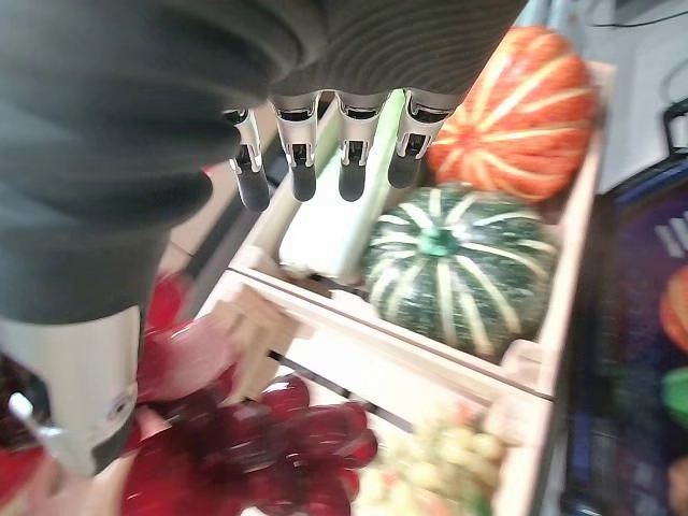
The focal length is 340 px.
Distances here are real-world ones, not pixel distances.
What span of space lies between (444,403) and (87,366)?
1.322 ft

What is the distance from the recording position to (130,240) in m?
0.059

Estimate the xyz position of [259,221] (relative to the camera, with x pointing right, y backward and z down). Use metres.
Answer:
(-0.096, -0.474, -0.076)

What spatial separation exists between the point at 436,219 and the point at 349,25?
1.213 feet

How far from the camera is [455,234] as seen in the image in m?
0.389

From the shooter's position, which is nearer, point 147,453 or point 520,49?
point 147,453

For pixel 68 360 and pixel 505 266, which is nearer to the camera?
pixel 68 360

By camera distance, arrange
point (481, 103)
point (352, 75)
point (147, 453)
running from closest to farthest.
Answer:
point (352, 75) < point (147, 453) < point (481, 103)

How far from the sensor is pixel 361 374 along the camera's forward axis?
1.544 ft

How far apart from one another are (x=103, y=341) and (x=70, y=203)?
2.8 centimetres

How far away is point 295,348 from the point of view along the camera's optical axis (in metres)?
0.523

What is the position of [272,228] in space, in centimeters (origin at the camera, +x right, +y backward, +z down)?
(-7.9, -48.2, -6.8)

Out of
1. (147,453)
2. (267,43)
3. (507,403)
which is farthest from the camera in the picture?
(507,403)

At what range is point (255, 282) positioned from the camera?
0.447 m

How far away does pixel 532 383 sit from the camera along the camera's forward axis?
11.88 inches

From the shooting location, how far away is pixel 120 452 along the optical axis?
0.093 meters

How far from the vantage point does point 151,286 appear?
0.232 feet

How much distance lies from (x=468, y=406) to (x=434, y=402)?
49 millimetres

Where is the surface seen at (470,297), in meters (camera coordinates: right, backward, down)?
(0.151, -0.362, 0.022)

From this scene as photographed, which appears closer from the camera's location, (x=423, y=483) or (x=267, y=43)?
(x=267, y=43)

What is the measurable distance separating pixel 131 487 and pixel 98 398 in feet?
0.258

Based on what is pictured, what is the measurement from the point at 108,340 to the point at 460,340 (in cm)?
35.9

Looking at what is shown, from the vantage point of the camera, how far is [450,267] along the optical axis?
37.5cm
